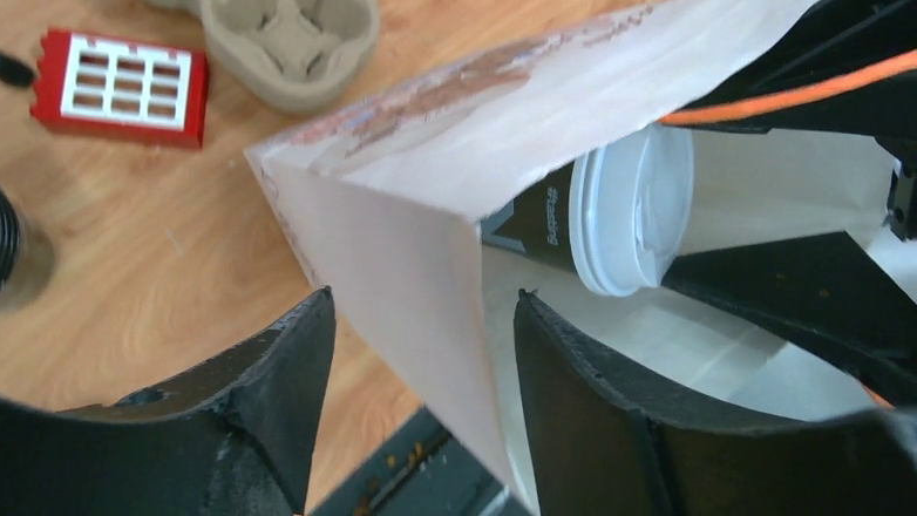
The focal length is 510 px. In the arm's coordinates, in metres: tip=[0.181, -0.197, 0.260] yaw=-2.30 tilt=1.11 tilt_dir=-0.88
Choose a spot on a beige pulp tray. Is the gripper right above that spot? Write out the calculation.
Beige pulp tray: at (283, 6)
Where the gripper would land: (329, 324)
Offset right in the image ≈ -0.050 m
Offset up in the image ≈ 0.230 m
Image right, in the arm's axes = (cos(yaw), sin(yaw)) = (cos(-2.30), sin(-2.30)) = (-0.666, -0.746)
Image up, in the arm's axes = (-sin(yaw), cos(yaw)) = (0.746, -0.666)
Move = offset right * image right + offset up * image up = -0.050 * (-0.666, -0.746) + 0.230 * (0.746, -0.666) = (0.205, -0.116) m
Target = tip + move = (0.181, -0.197) + (0.205, -0.116) = (0.386, -0.313) m
Distance to move = sqrt(0.205^2 + (-0.116)^2) = 0.236 m
Lined up (within 0.02 m)? 0.236 >= 0.02, so no
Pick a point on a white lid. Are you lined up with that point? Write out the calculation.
White lid: at (632, 176)
Where the gripper would land: (329, 324)
Offset right in the image ≈ 0.078 m
Offset up in the image ≈ 0.047 m
Image right, in the arm's axes = (cos(yaw), sin(yaw)) = (cos(-2.30), sin(-2.30)) = (-0.666, -0.746)
Image up, in the arm's axes = (-sin(yaw), cos(yaw)) = (0.746, -0.666)
Move = offset right * image right + offset up * image up = 0.078 * (-0.666, -0.746) + 0.047 * (0.746, -0.666) = (-0.017, -0.089) m
Target = tip + move = (0.181, -0.197) + (-0.017, -0.089) = (0.164, -0.286) m
Distance to move = sqrt((-0.017)^2 + (-0.089)^2) = 0.091 m
Lined up (within 0.02 m)? 0.091 >= 0.02, so no
